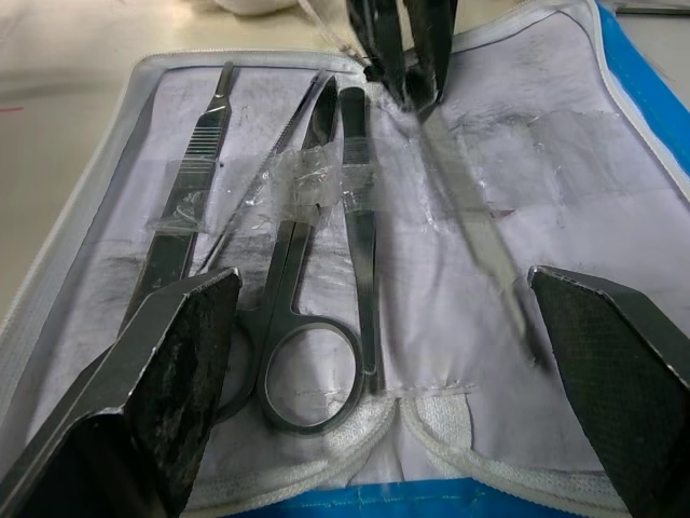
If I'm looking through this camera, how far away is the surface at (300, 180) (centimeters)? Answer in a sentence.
It's 11.7 cm away.
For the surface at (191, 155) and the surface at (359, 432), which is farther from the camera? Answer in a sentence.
It would be the surface at (191, 155).
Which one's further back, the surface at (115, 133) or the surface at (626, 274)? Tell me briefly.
the surface at (115, 133)
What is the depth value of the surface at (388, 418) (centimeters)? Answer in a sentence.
It's roughly 7.9 cm from the lens.
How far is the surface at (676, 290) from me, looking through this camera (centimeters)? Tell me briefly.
Approximately 9.2 cm.
